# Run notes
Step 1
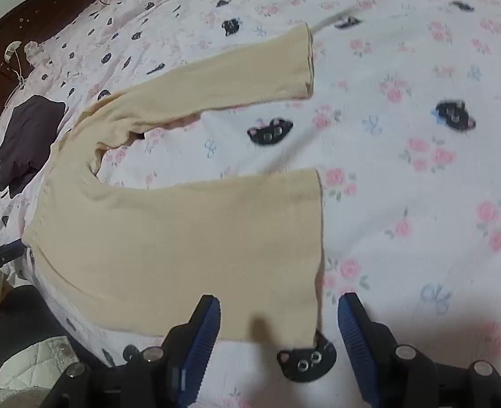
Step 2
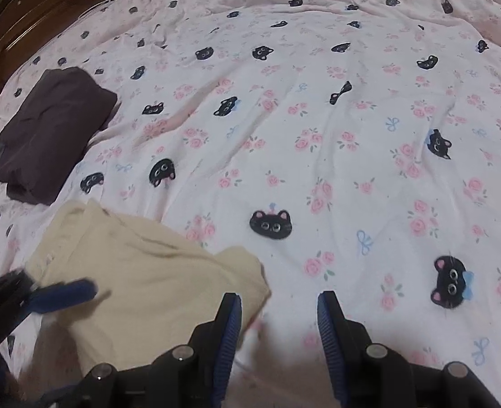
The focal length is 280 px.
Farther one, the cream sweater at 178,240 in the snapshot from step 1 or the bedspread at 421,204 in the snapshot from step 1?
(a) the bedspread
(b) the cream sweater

(b) the cream sweater

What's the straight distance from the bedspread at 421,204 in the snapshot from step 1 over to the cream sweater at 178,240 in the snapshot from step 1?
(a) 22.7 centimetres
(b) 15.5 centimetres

(b) 15.5 centimetres

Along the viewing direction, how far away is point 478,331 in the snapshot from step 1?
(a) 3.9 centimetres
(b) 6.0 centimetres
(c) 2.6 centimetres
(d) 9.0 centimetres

(d) 9.0 centimetres

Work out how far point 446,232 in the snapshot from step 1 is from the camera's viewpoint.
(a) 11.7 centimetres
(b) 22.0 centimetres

(a) 11.7 centimetres

